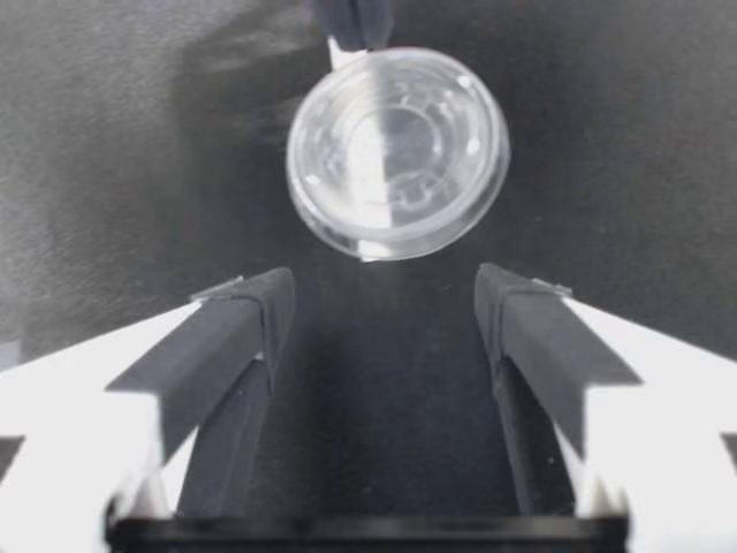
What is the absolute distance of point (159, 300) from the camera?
0.185 meters

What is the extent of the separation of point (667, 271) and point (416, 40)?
3.44 inches

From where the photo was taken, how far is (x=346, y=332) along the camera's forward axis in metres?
0.173

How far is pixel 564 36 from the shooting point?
18.6cm

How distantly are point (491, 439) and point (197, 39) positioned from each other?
137 mm

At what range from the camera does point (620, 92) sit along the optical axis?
179mm

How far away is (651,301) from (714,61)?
0.063 metres

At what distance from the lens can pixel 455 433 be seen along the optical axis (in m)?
0.161

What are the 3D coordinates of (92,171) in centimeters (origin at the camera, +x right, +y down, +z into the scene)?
(-7.5, -3.2, 20.1)

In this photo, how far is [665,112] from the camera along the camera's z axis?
0.576ft

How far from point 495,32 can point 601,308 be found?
3.06 inches

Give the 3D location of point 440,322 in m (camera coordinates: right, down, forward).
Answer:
(0.017, 0.008, 0.170)

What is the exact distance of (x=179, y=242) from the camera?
189mm

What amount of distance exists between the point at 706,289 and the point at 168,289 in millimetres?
127

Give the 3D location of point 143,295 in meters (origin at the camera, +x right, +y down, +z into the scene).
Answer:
(-0.056, 0.002, 0.186)

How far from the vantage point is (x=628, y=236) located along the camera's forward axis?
0.168 metres

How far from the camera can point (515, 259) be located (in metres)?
0.171

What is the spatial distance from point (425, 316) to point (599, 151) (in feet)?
0.189
